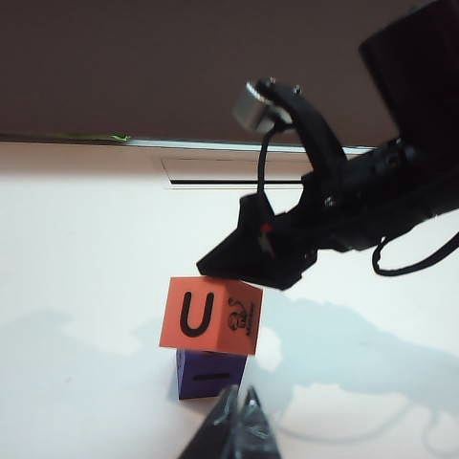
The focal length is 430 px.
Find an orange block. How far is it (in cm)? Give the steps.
Pixel: (212, 315)
Opposite edges: (165, 309), (258, 319)
Size in pixels = sqrt((258 - 165)^2 + (319 - 309)^2) = 94 px
Actual size ≈ 7.3 cm
Depth = focal length * actual size / size in pixels = 430 * 7.3 / 94 = 33.4 cm
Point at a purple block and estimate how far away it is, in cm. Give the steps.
Pixel: (204, 372)
Opposite edges: (177, 374), (242, 374)
Size in pixels = 242 - 177 = 65 px
Actual size ≈ 5.4 cm
Depth = focal length * actual size / size in pixels = 430 * 5.4 / 65 = 35.7 cm
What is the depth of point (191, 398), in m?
0.372
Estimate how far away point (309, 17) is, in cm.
73.1
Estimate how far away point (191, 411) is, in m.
0.361
